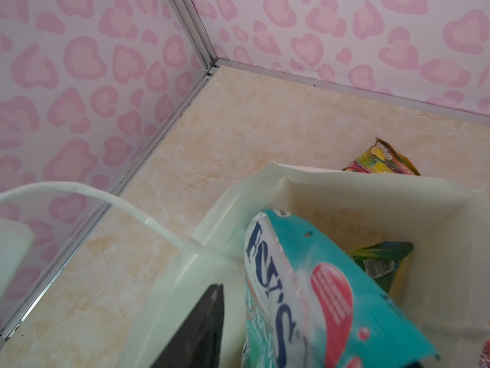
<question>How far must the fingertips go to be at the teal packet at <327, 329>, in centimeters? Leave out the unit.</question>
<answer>4</answer>
